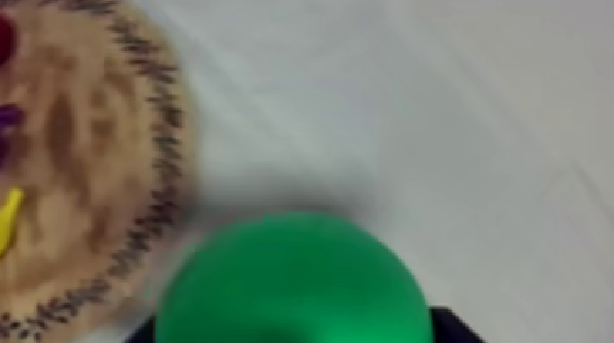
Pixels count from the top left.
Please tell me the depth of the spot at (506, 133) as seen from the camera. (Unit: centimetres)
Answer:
Estimated at 44.4 centimetres.
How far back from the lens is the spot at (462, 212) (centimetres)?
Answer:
41.8 centimetres.
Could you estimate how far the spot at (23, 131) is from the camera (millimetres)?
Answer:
The spot at (23, 131) sits about 371 millimetres away.
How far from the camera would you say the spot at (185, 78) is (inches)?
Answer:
Close to 15.4 inches.
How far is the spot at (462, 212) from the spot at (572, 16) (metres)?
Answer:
0.226 metres or so.
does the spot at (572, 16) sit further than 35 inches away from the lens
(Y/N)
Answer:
N.
